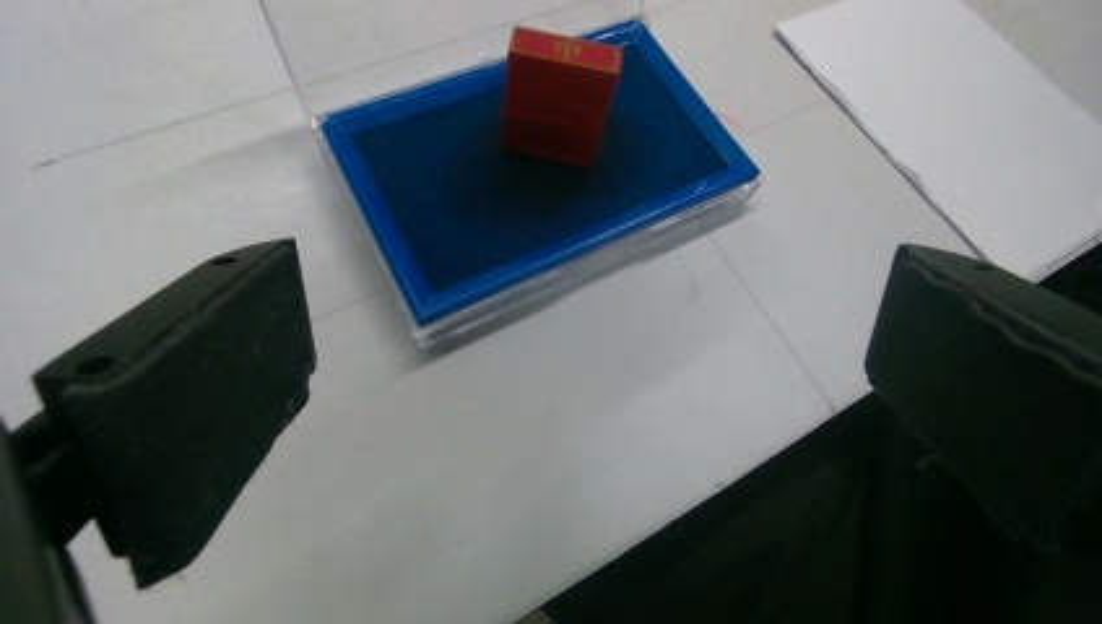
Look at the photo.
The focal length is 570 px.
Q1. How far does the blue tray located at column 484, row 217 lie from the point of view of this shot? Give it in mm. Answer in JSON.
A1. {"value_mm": 184}

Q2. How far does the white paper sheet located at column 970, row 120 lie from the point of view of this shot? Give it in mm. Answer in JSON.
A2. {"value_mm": 248}

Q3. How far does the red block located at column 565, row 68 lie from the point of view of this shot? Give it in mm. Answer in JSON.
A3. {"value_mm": 159}

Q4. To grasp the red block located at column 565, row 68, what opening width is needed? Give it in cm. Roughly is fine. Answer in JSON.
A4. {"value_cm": 3}

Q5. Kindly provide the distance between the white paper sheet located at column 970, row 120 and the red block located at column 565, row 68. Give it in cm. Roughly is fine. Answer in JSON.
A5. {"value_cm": 20}

